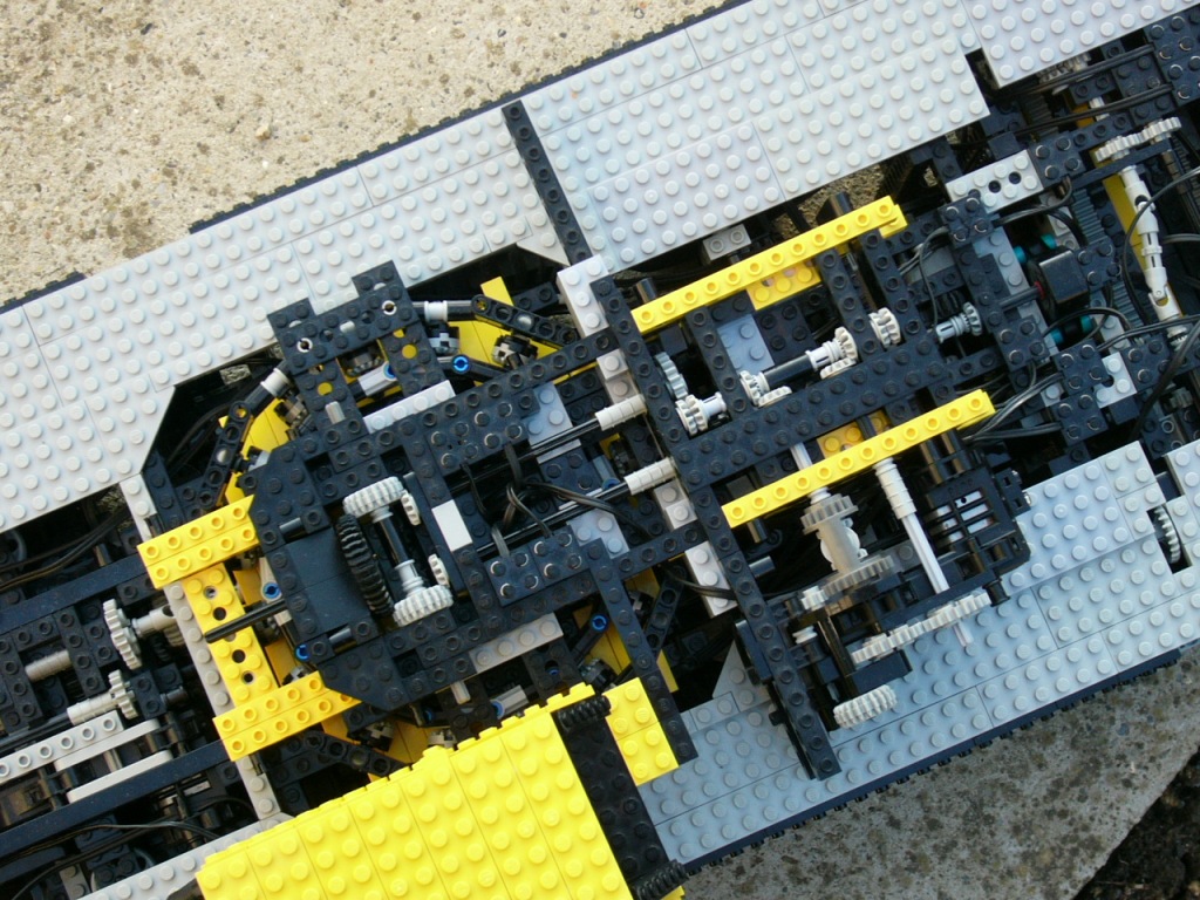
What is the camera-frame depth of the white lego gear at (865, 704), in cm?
93.5
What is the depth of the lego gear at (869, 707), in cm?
93.5
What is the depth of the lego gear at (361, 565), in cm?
91.5
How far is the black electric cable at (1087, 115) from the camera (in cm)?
97.2
